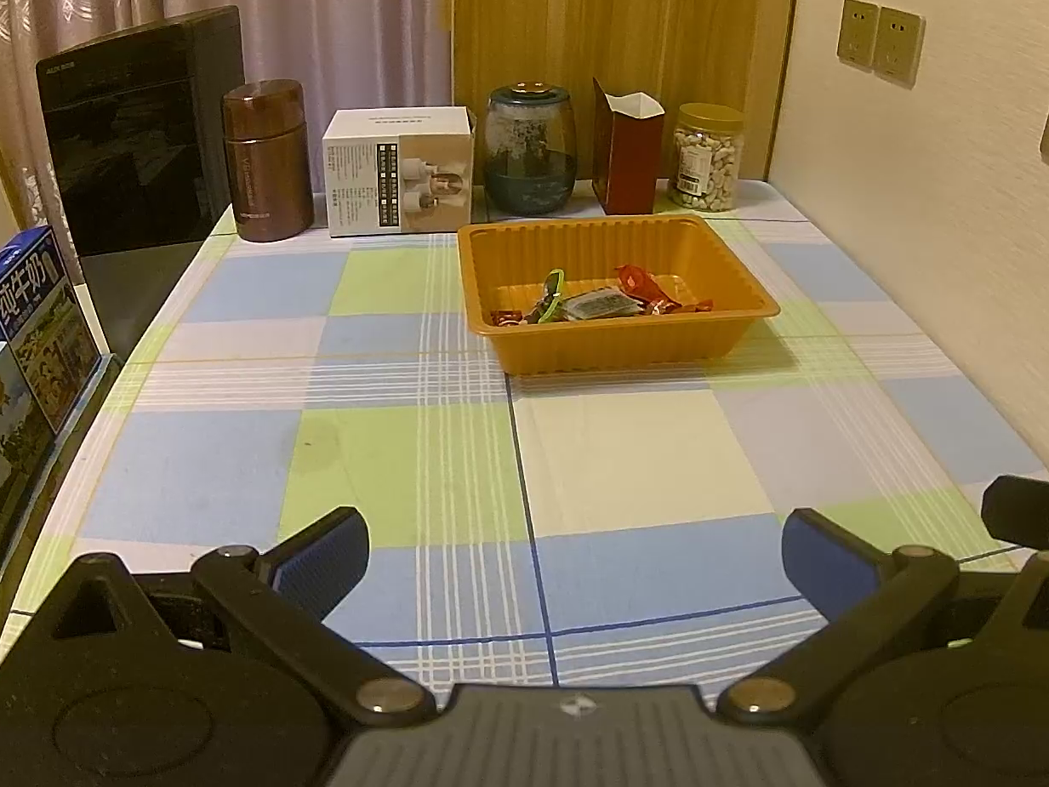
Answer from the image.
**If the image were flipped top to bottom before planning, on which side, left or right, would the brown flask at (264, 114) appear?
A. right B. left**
B

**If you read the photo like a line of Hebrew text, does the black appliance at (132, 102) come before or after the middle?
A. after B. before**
A

